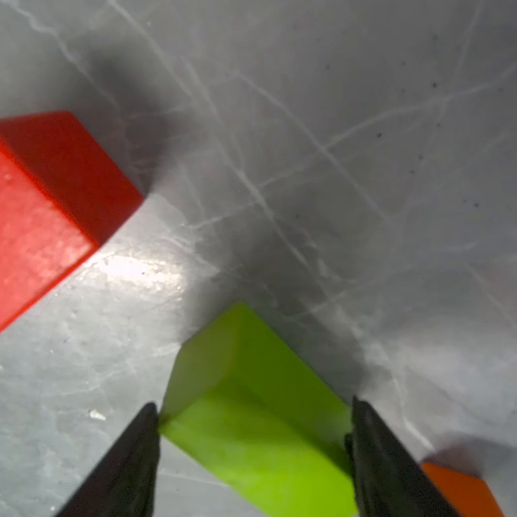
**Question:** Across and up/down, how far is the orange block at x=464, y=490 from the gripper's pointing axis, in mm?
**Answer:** right 87 millimeters / down 53 millimeters

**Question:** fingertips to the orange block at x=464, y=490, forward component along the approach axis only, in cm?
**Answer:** about 1.3 centimeters

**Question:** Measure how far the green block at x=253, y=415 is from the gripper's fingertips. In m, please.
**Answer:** about 0.013 meters

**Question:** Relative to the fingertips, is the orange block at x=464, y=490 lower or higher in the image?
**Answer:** lower

